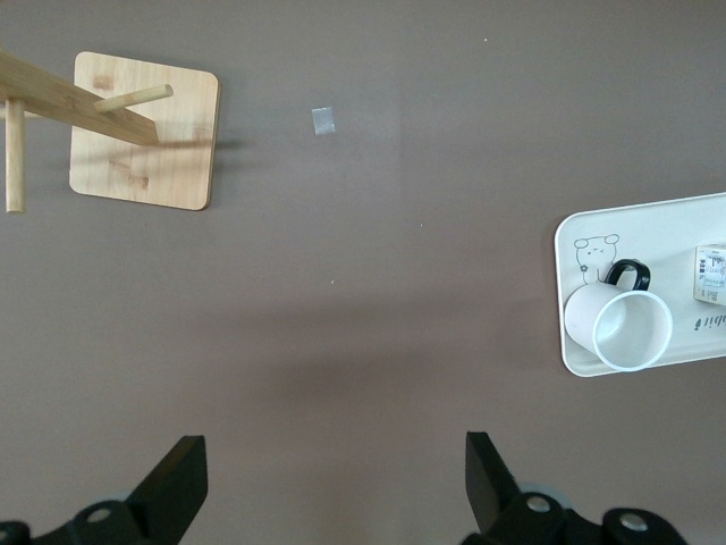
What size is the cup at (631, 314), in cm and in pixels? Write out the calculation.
Actual size: about 9.6 cm
Endpoints: (585, 348), (657, 296)
Apparent size = sqrt((657 - 585)^2 + (348 - 296)^2) = 89 px
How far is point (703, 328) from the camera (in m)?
0.592
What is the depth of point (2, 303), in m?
0.537
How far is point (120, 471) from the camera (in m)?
0.575
